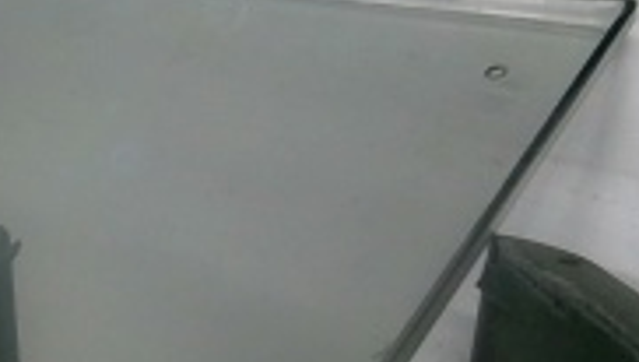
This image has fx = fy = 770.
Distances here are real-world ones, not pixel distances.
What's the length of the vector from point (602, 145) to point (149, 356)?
7.9cm
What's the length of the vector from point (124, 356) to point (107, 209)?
3.4cm
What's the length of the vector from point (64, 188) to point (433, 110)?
7.7cm
